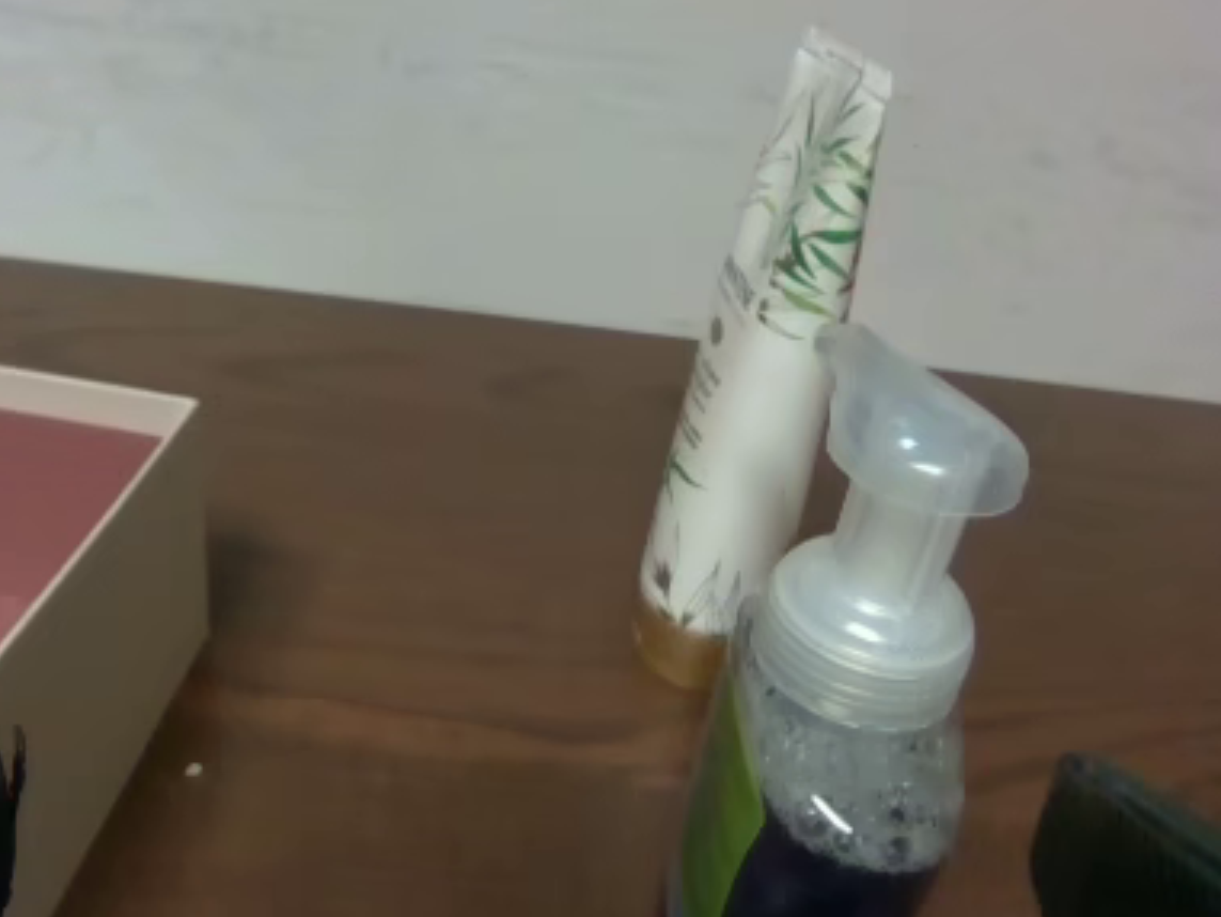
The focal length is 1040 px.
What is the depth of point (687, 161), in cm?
55.8
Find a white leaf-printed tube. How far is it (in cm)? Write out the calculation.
Position in the image: (732, 498)
Endpoints: (684, 685), (843, 47)
Size in the image = sqrt((843 - 684)^2 + (685 - 47)^2) = 658 px
True size ≈ 20.5 cm
Distance from the camera = focal length * true size / size in the image = 1040 * 20.5 / 658 = 32.4 cm
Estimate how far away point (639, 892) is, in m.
0.285
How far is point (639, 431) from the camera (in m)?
0.512
